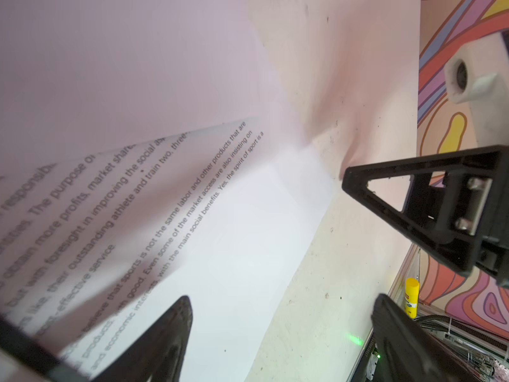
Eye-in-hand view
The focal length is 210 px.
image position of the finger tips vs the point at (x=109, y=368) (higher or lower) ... higher
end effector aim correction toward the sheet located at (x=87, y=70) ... left 67 millimetres, up 88 millimetres
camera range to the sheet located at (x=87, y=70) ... 75 millimetres
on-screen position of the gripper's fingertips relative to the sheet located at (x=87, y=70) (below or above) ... below
